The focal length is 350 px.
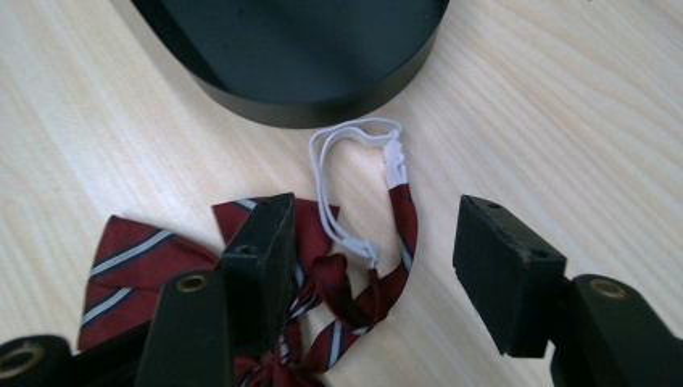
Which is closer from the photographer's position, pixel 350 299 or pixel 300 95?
pixel 350 299

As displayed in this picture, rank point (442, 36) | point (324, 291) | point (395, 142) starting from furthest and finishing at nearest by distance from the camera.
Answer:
point (442, 36) → point (395, 142) → point (324, 291)

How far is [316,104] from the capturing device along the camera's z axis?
156 millimetres

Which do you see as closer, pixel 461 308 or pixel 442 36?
pixel 461 308

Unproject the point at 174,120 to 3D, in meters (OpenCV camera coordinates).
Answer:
(-0.088, -0.040, 0.186)

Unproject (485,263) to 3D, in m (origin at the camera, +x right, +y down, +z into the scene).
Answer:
(0.036, 0.017, 0.086)

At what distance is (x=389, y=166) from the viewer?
0.174m

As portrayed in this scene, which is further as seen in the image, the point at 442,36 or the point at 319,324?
the point at 442,36

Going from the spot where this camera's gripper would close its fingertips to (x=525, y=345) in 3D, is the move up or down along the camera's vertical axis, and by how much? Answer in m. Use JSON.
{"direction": "down", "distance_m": 0.024}

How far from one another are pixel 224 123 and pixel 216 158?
0.065ft

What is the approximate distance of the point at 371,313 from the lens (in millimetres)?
158

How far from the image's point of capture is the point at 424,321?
164 mm

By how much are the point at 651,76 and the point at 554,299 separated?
0.619ft

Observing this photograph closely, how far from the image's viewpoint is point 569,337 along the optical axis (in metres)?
0.066

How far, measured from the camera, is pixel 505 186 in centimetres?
17.6

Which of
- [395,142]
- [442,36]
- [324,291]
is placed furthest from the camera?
[442,36]

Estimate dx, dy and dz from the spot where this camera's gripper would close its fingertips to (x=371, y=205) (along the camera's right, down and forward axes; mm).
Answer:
(7, -3, 63)

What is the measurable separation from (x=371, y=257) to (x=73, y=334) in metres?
0.146

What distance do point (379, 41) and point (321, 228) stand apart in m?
0.107

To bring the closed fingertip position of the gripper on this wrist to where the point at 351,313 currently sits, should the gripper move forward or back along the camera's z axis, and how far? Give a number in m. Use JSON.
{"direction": "forward", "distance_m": 0.042}

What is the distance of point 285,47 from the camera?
7.54 inches

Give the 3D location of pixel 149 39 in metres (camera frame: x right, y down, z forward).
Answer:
(-0.108, -0.087, 0.196)

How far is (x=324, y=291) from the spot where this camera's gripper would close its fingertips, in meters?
0.048

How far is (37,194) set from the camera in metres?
0.179

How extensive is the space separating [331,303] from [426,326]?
5.0 cm

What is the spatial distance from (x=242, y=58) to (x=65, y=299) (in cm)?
15.0

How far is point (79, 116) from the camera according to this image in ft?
0.614
